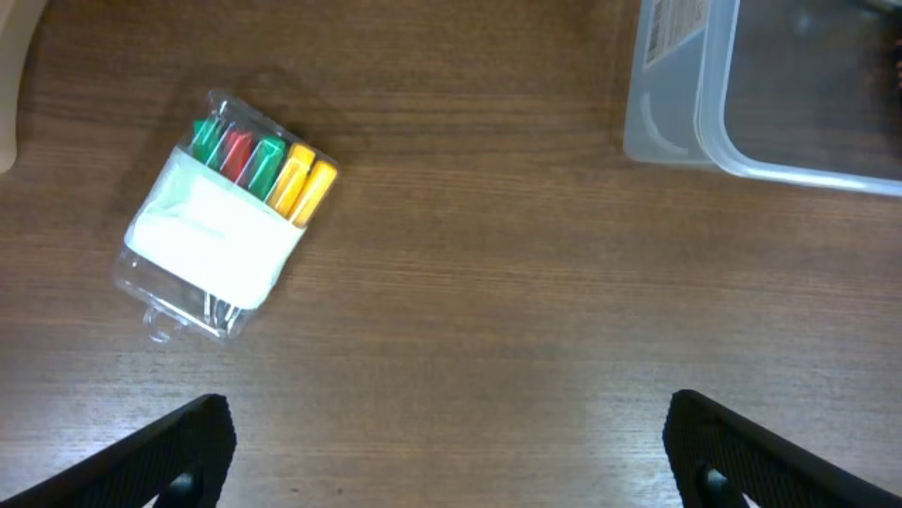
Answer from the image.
**Question:** Give me the depth of the container at pixel (220, 220). Report lengths in centimeters. Answer in JSON.
**Answer:** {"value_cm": 21.5}

**Question:** I need the distance from the fingertips to the label at pixel (668, 33). Report lengths in centimeters. Answer in JSON.
**Answer:** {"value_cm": 20.5}

**Question:** Left/right offset of the container at pixel (220, 220) with respect to the end effector in centimeters? Answer in JSON. Count right as positive.
**Answer:** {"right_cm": -10.9}

